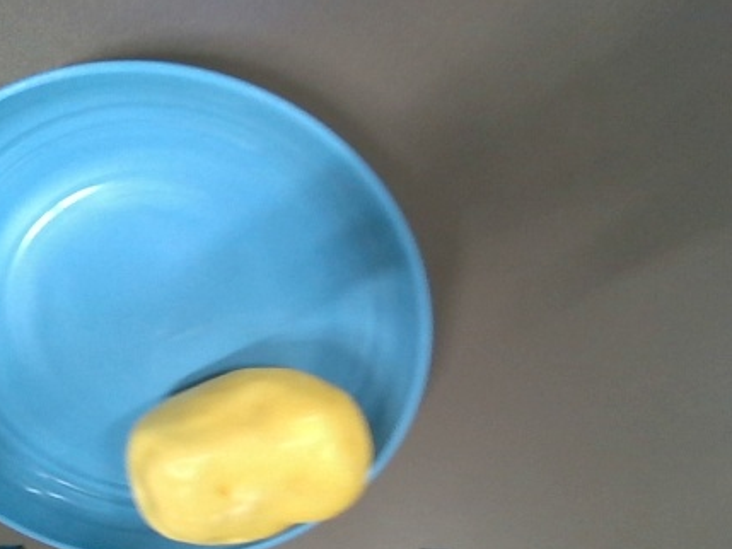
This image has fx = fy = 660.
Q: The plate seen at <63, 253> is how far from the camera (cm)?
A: about 24.1 centimeters
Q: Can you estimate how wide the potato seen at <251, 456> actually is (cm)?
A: about 6.0 centimeters
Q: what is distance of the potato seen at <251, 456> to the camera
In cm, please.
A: about 22.2 centimeters
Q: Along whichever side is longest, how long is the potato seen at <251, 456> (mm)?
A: about 88 millimeters
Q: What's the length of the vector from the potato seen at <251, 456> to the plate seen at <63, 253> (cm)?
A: about 10.0 centimeters
